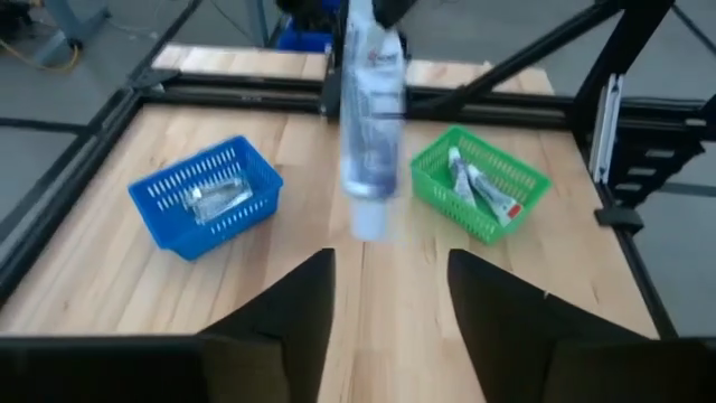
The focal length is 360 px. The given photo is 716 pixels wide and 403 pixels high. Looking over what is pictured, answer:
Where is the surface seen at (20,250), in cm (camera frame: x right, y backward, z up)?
(-39.6, -41.7, -5.3)

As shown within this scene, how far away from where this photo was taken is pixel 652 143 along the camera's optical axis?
594 millimetres

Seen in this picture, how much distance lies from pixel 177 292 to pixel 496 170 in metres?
0.431

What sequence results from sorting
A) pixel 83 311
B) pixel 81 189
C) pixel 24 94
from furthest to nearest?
1. pixel 24 94
2. pixel 81 189
3. pixel 83 311

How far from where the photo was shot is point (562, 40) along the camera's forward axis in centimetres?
48.2

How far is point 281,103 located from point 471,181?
0.331 m

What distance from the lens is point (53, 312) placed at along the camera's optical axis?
391 millimetres

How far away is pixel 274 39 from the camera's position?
227.5cm

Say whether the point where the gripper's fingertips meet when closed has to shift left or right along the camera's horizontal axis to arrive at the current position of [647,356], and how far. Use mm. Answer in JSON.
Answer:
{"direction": "right", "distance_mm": 22}

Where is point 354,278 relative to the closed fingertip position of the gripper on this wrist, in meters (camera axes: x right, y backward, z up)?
(-0.018, -0.317, -0.067)

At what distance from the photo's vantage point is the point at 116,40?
2315mm

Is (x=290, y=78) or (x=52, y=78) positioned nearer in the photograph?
(x=290, y=78)

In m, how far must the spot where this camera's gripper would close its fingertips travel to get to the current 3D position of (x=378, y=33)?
0.095

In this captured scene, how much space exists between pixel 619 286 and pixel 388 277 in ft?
0.913

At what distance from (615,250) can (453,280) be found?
47.2cm

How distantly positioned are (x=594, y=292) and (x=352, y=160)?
41.1cm

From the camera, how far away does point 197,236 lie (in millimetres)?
407

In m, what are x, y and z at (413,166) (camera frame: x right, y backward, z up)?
(0.068, -0.473, 0.050)

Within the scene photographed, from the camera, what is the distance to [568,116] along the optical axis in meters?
0.591

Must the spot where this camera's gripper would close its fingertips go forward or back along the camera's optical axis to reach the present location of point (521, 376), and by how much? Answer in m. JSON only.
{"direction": "back", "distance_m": 0.042}

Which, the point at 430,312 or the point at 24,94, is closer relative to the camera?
the point at 430,312

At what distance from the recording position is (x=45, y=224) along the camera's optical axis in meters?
0.439

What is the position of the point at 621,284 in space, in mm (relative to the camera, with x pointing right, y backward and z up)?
(314, -432, -96)

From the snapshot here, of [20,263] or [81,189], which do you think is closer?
[20,263]

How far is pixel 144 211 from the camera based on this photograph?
41.2cm

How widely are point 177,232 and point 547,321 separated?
470mm

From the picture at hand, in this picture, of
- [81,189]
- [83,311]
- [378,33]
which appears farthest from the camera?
[81,189]
